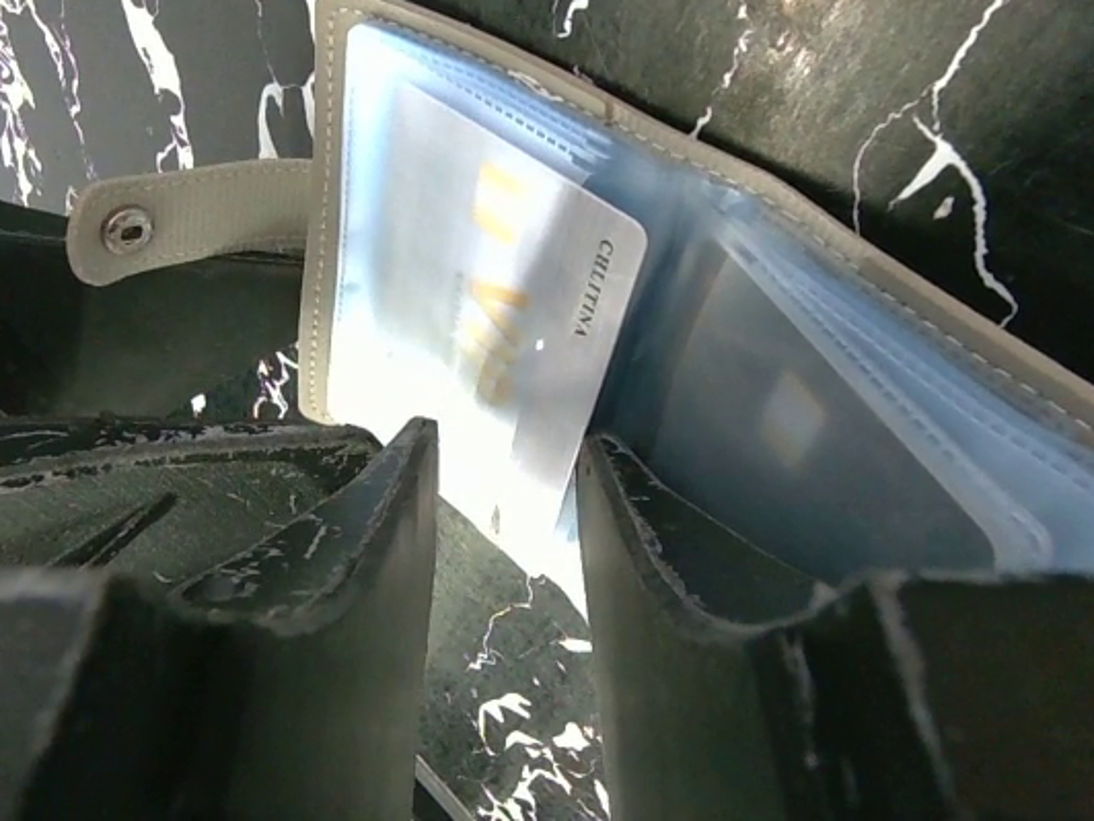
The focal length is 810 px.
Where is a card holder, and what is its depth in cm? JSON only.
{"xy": [833, 408], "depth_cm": 9.8}
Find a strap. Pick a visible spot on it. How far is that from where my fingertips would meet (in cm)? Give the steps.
Where the fingertips would meet: at (510, 441), depth ~ 14.9 cm
Strap: at (134, 225), depth ~ 14.7 cm
Forward = object depth - fingertip depth = 14.7 - 14.9 = -0.2 cm
Right of the fingertips ~ -6.9 cm
Down from the fingertips ~ -4.0 cm
Straight-line distance = sqrt(forward**2 + right**2 + down**2) = sqrt((-0.2)**2 + (-6.9)**2 + (-4.0)**2) = 8.0 cm
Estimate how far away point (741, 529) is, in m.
0.11
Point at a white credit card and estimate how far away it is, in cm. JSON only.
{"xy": [486, 274], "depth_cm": 13.7}
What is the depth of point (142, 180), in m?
0.14
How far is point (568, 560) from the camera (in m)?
0.16
